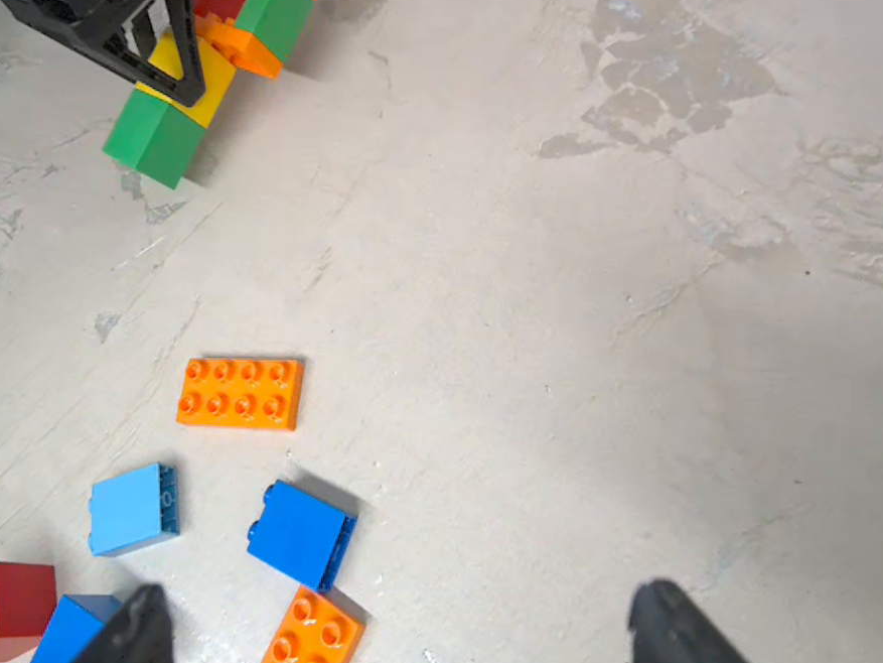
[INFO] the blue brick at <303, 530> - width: 4.2 cm.
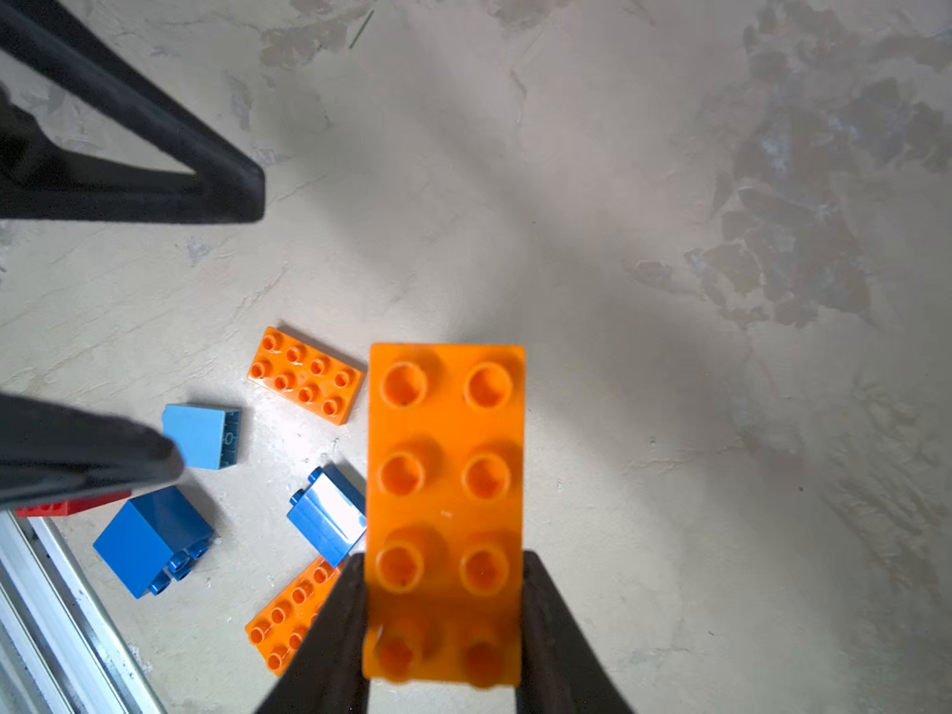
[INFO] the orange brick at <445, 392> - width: 3.3 cm.
